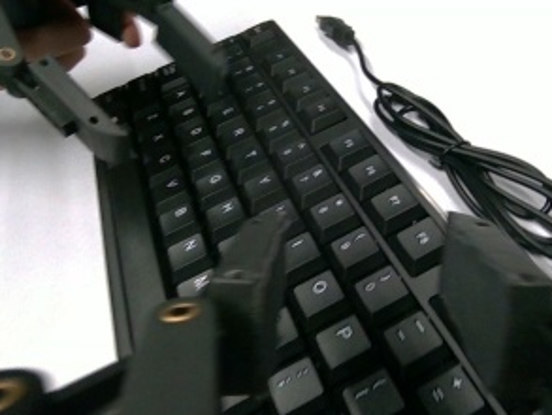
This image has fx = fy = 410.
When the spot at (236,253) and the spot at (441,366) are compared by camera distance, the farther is the spot at (441,366).
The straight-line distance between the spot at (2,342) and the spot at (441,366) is eighteen centimetres.
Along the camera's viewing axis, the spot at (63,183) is twenty-four centimetres out.
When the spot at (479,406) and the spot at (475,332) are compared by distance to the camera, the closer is the spot at (475,332).
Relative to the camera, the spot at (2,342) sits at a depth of nineteen centimetres.
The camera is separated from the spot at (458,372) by eleven centimetres.
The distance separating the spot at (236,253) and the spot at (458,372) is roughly eight centimetres.
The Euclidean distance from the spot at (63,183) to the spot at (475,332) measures twenty-three centimetres.
